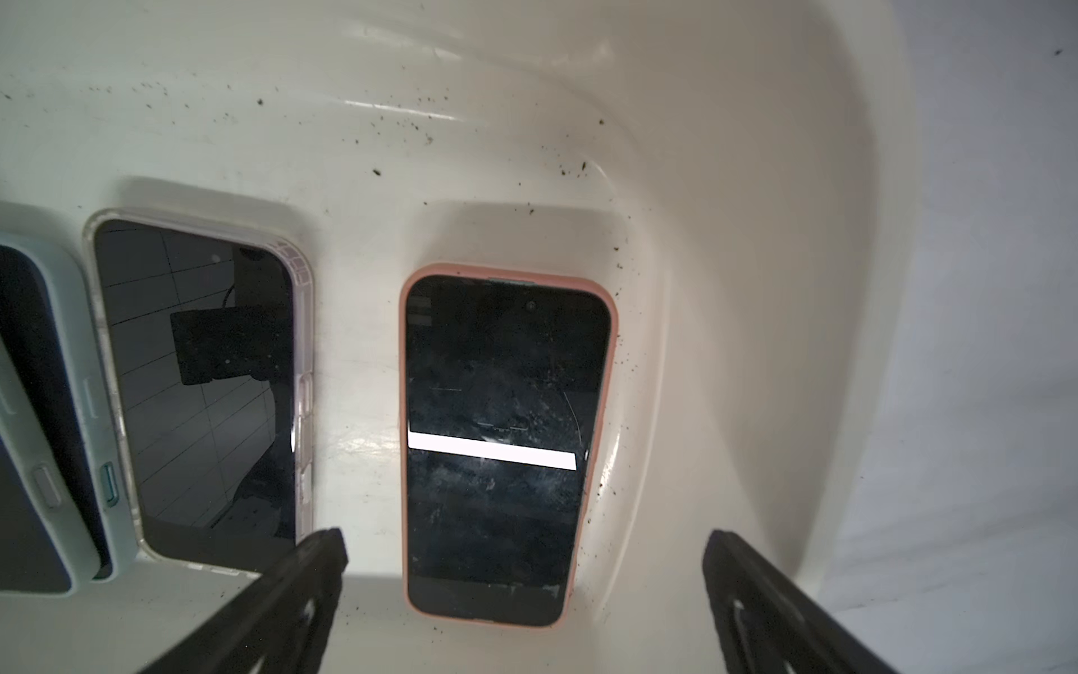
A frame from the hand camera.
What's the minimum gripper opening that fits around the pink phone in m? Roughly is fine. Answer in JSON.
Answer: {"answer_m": 0.08}
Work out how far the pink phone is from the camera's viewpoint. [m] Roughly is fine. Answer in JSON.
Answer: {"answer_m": 0.15}
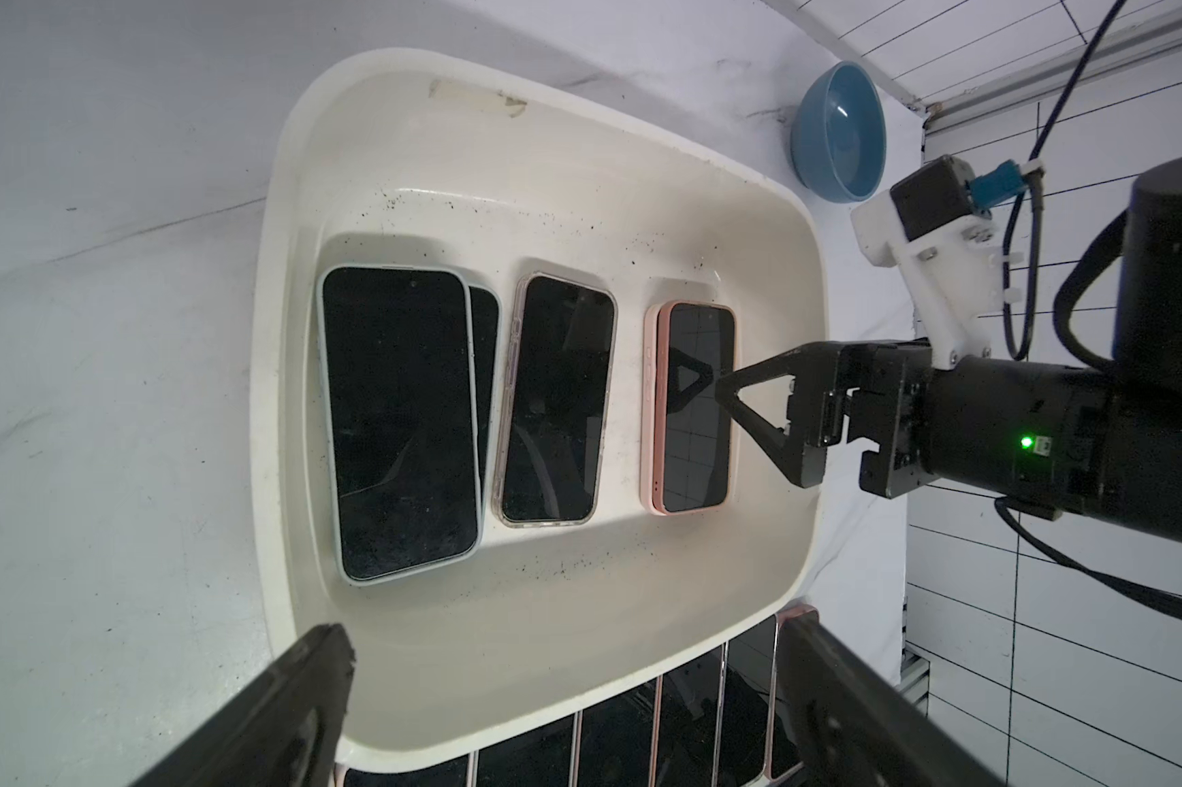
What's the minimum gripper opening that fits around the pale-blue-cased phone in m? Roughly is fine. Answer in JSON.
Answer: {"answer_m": 0.07}
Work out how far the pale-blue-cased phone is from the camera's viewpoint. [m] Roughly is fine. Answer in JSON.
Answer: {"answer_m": 0.24}
